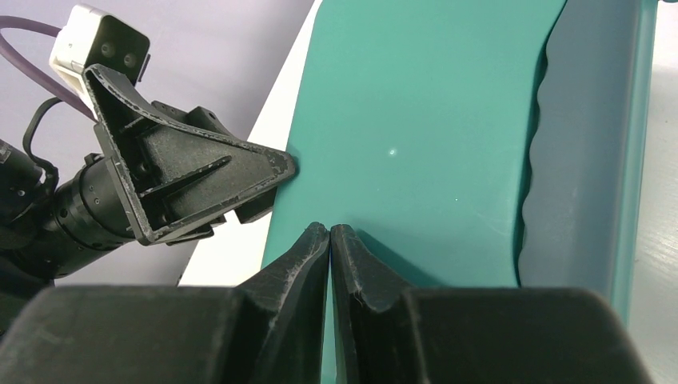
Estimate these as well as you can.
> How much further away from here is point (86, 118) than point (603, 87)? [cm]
Just about 31.4cm.
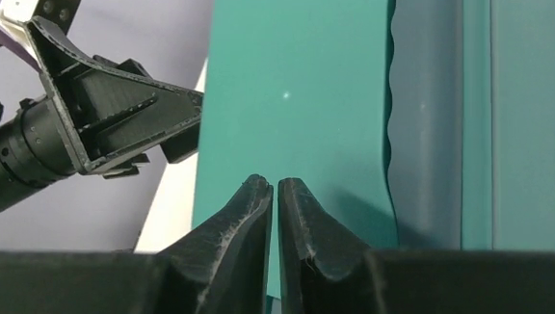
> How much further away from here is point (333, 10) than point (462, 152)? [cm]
Just about 3.3cm.
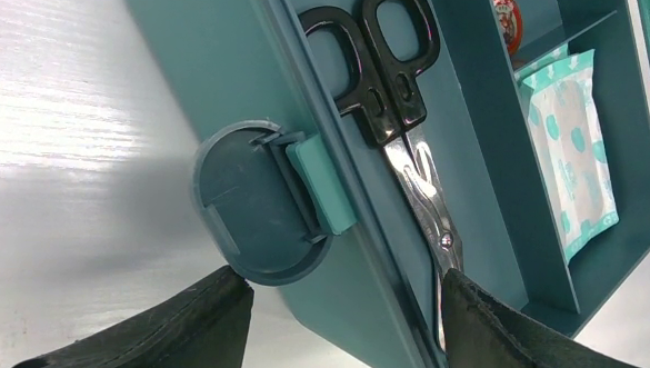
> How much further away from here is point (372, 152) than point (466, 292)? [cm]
Just about 4.9cm.
